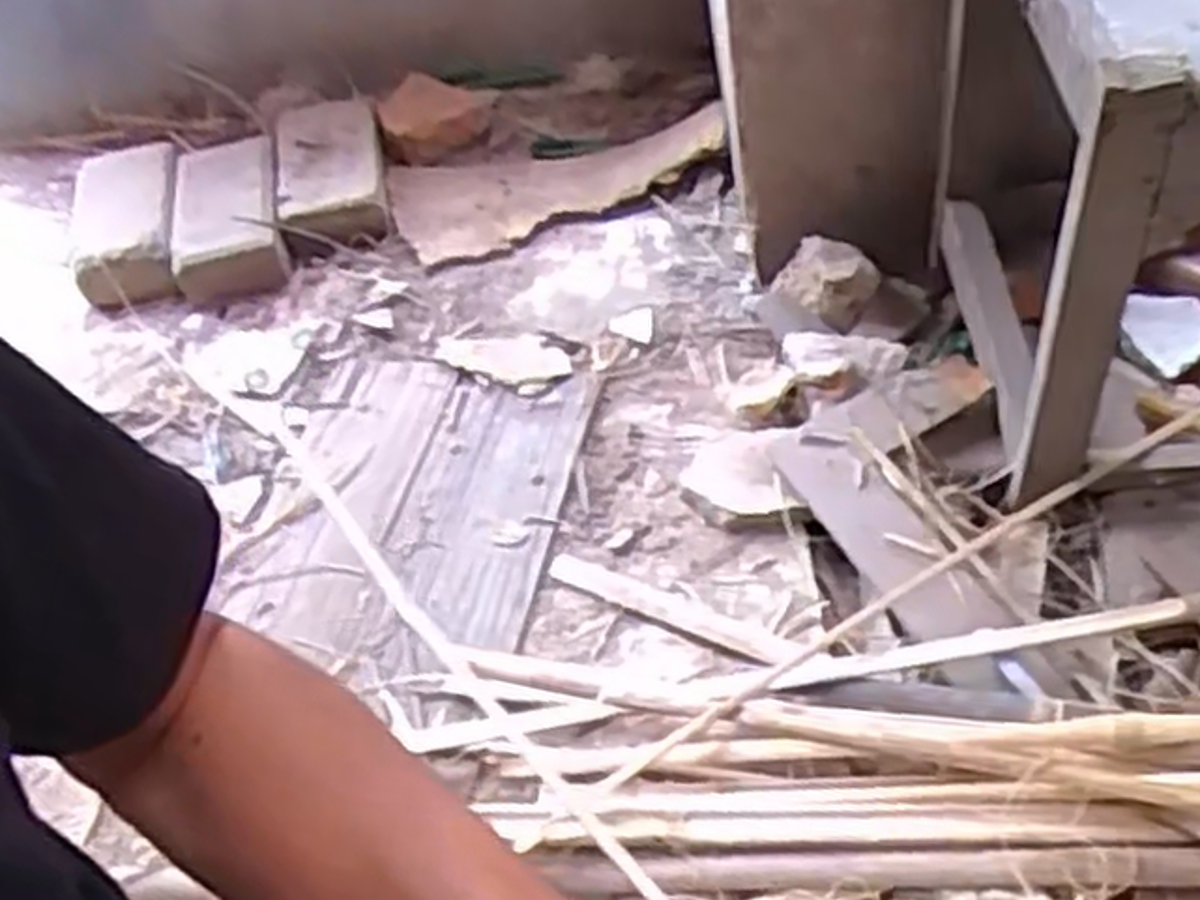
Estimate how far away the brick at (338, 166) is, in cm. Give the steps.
Endpoints: (317, 102), (317, 250)
Real size ≈ 16.3 cm
Size in pixels = 250 - 102 = 148 px
Focal length ≈ 1340 px
Distance from the camera = focal length * real size / size in pixels = 1340 * 16.3 / 148 = 147.6 cm
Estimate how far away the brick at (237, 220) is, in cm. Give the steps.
Endpoints: (231, 142), (230, 301)
Real size ≈ 17.4 cm
Size in pixels = sqrt((231 - 230)^2 + (301 - 142)^2) = 159 px
Distance from the camera = focal length * real size / size in pixels = 1340 * 17.4 / 159 = 146.6 cm
